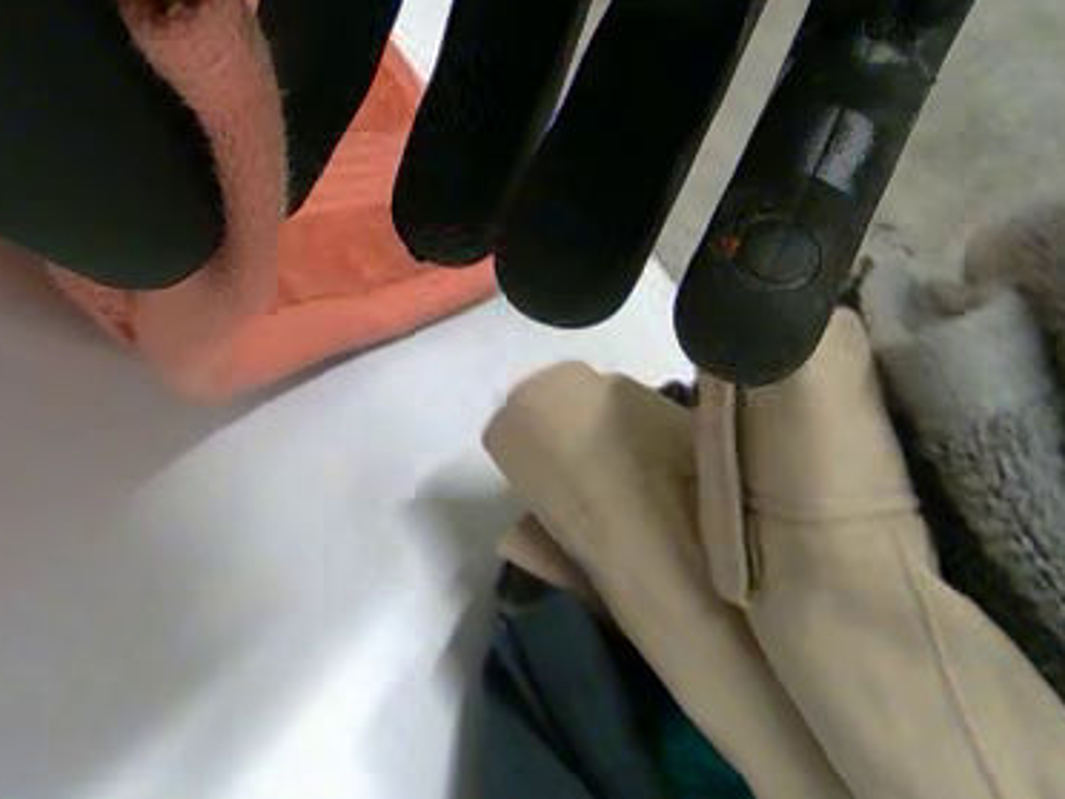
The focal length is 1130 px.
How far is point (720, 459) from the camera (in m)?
0.21
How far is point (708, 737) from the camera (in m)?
0.22
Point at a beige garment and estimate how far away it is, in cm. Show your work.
Pixel: (940, 725)
Endpoints: (855, 791), (1038, 678)
Apparent size = sqrt((1038 - 855)**2 + (791 - 678)**2) = 215 px
True size ~ 3.7 cm
Depth = focal length * true size / apparent size = 1130 * 3.7 / 215 = 19.4 cm
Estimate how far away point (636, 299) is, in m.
0.56
